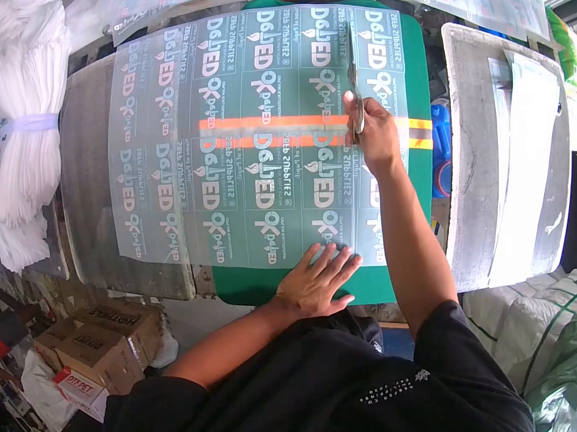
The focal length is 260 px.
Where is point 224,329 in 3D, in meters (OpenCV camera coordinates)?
(-0.099, 0.168, 0.358)

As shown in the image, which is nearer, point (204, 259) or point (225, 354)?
point (225, 354)

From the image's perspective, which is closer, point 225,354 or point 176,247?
point 225,354

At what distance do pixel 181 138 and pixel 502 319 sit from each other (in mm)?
1412

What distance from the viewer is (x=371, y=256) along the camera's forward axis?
444 millimetres

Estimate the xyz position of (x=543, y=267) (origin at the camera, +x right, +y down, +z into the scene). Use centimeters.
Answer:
(63.7, 14.0, 41.4)

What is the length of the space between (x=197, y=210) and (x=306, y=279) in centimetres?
22.9

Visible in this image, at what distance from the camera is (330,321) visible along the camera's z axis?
51.5cm

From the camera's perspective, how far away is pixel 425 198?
41.4cm

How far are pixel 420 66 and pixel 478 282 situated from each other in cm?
45.2

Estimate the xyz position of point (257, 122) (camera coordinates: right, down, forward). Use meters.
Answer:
(-0.053, -0.153, 0.412)

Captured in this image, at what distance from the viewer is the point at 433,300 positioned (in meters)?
0.286

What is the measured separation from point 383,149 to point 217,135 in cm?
27.2

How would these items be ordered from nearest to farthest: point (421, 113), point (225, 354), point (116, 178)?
point (225, 354), point (421, 113), point (116, 178)

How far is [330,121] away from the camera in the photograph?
0.403 m

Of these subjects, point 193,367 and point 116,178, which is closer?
point 193,367

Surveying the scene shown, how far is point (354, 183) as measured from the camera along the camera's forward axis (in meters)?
0.421

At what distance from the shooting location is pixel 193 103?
0.418 meters

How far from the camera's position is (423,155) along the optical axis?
403 mm

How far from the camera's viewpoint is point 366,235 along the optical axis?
17.25 inches

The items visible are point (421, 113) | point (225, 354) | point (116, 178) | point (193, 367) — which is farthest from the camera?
point (116, 178)

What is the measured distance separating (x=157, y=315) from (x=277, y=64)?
161.0cm

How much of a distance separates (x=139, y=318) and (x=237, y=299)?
4.193 feet
